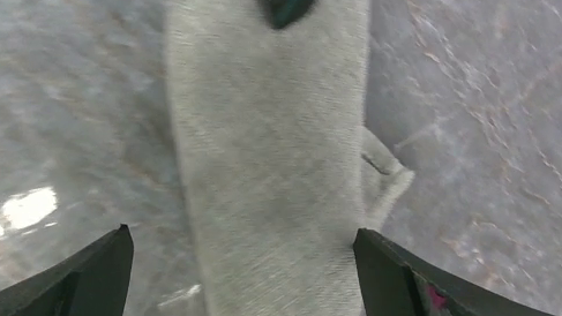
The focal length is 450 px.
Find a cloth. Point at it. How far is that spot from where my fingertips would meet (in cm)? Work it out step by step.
Where the fingertips would meet: at (242, 240), depth ≈ 14.9 cm
Cloth: at (279, 162), depth ≈ 16.2 cm
Ahead = object depth - fingertip depth = 16.2 - 14.9 = 1.3 cm
Right of the fingertips ≈ 1.3 cm
Down from the fingertips ≈ -2.6 cm
Distance = √(ahead² + right² + down²) = √(1.3² + 1.3² + (-2.6)²) = 3.2 cm
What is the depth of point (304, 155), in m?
0.16
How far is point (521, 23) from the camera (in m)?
0.19
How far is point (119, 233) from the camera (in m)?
0.14
